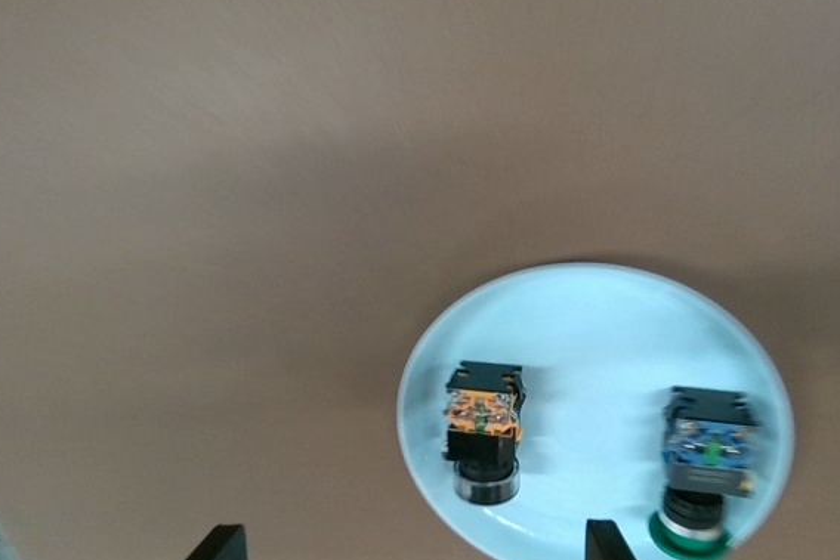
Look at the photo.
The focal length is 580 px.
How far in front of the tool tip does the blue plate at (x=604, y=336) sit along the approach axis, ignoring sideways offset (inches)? ~4.3 in
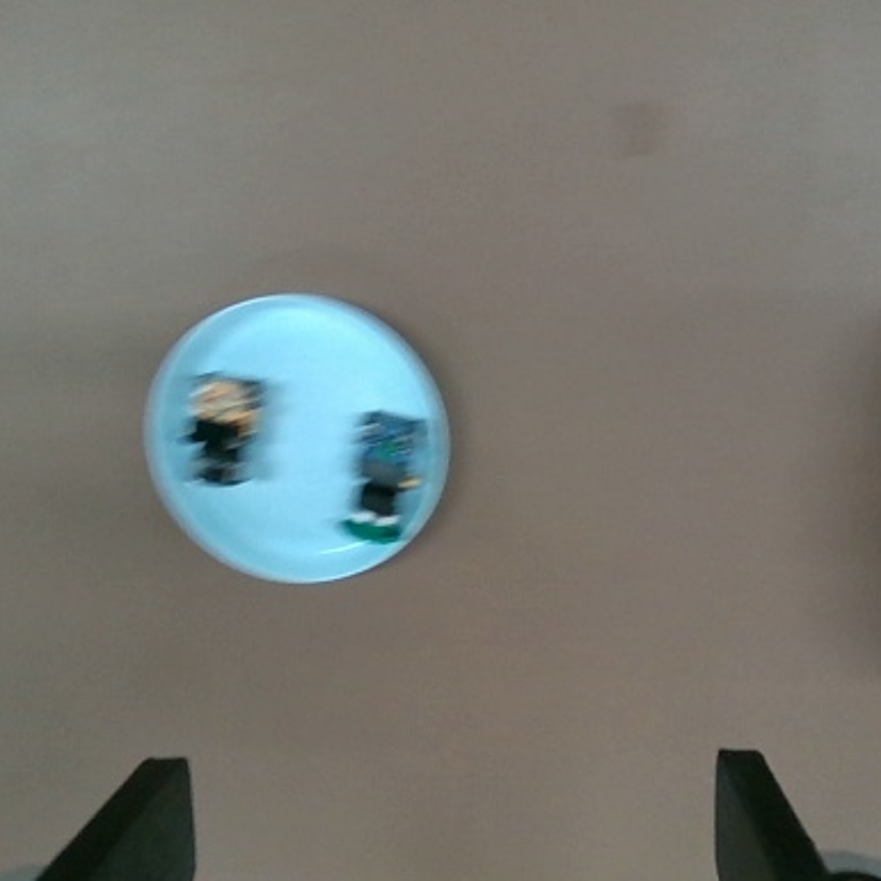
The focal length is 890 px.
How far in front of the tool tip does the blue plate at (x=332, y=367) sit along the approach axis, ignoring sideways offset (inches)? ~15.7 in
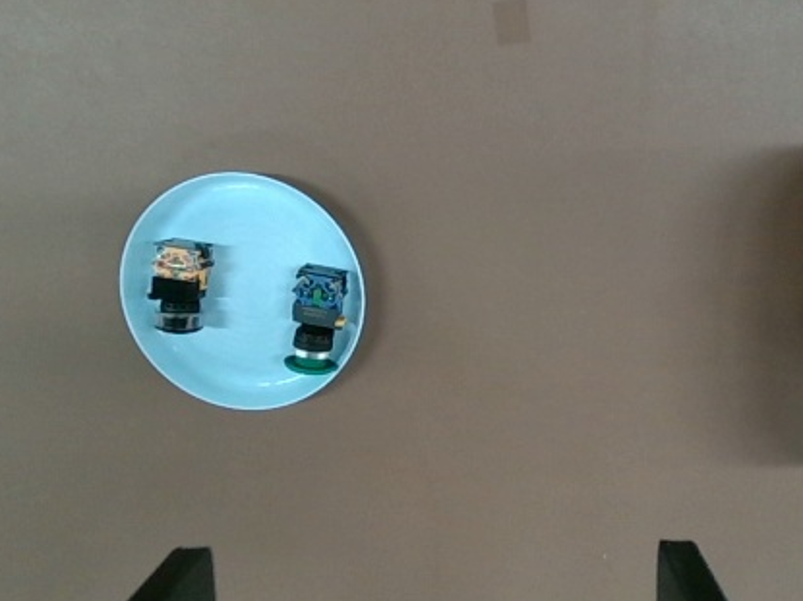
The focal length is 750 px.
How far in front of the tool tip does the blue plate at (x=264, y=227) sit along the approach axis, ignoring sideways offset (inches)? ~15.8 in
